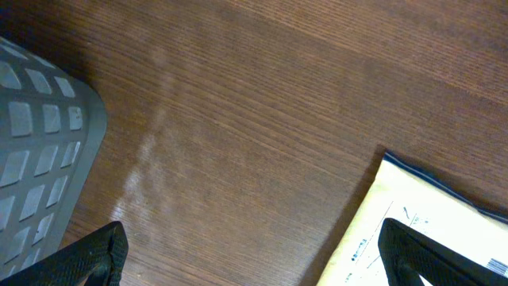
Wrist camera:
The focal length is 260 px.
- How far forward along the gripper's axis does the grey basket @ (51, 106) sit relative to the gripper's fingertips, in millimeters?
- 97 mm forward.
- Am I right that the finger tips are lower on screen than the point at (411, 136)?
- Yes.
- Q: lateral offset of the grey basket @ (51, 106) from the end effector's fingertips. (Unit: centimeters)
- Best guess: 13.8 cm to the left.
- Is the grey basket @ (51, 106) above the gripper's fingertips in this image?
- Yes.
